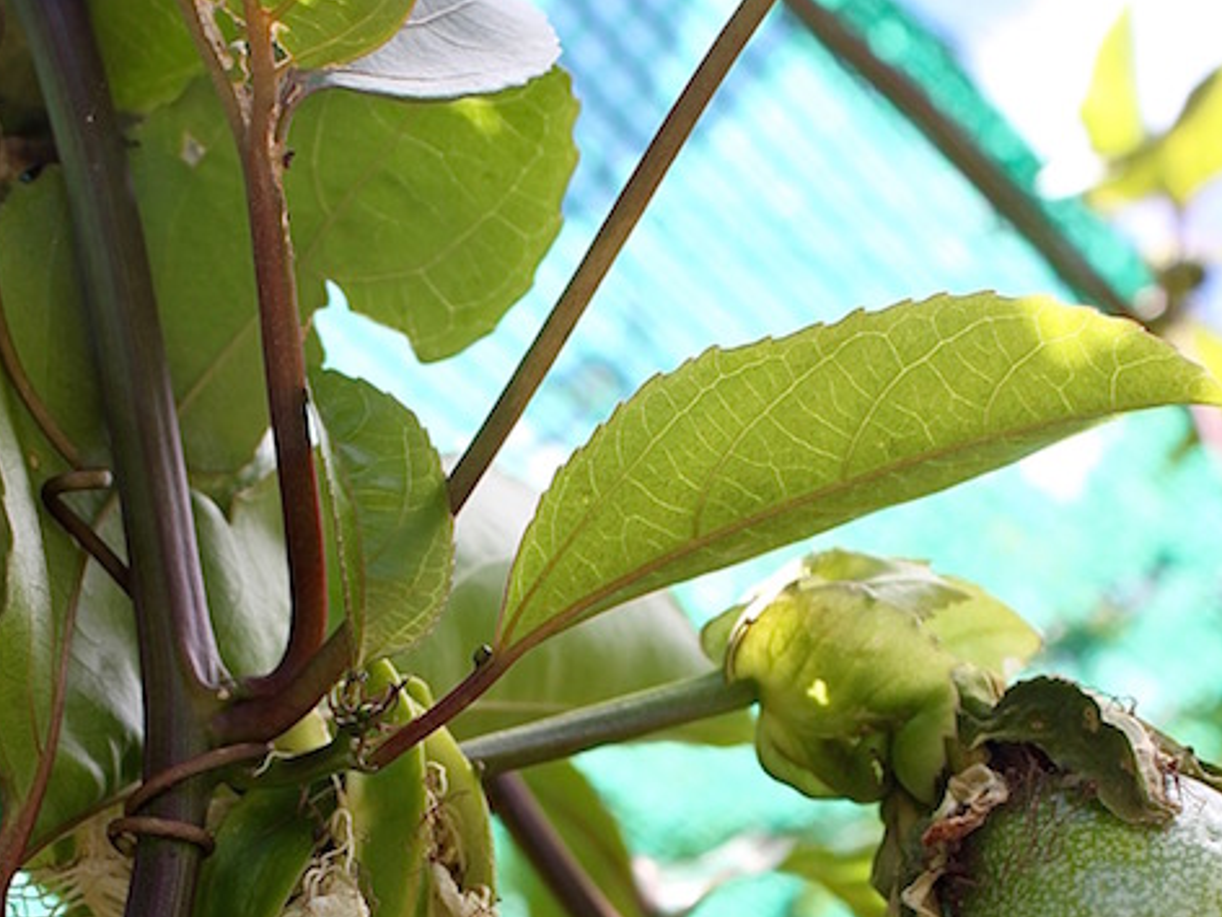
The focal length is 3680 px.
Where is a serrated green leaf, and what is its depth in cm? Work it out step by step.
Pixel: (822, 439)
Endpoints: (513, 566), (1140, 327)
Apparent span = √((1140 − 513)² + (566 − 327)²) = 671 px
Real span ≈ 6.7 cm
Distance = focal length × real span ÷ apparent span = 3680 × 6.7 ÷ 671 = 36.7 cm
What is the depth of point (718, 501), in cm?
37.1
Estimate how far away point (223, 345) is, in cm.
41.1
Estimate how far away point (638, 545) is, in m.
0.373
